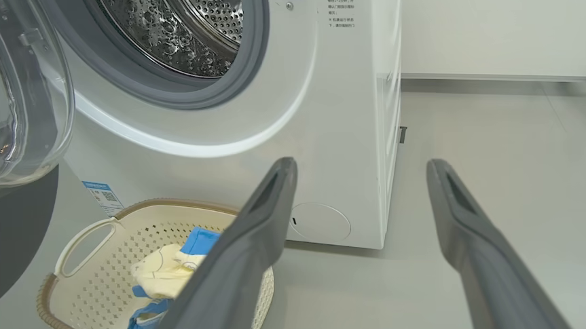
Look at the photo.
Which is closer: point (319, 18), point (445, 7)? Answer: point (319, 18)
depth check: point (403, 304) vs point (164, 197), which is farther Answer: point (164, 197)
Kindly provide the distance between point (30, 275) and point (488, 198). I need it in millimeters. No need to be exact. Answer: 854
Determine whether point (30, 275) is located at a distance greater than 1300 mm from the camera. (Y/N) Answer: N
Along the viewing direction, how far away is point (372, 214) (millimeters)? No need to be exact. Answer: 486
